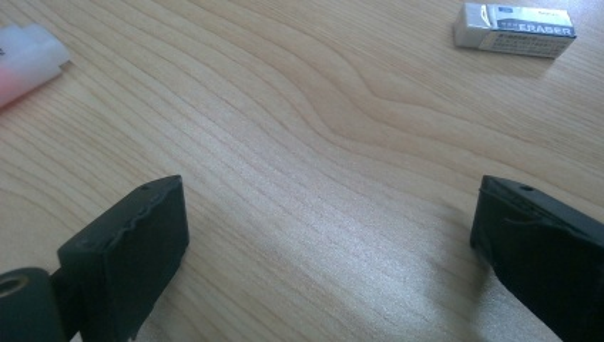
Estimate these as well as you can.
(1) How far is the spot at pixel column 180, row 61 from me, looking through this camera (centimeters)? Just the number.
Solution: 13.4
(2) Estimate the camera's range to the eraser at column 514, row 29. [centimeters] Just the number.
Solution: 12.6
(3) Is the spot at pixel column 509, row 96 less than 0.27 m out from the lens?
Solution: yes
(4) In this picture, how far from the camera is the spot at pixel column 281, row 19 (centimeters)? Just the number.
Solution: 14.6
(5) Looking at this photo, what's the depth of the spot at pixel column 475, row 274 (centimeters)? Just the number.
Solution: 9.3
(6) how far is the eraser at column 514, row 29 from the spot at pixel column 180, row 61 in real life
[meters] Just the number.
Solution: 0.141
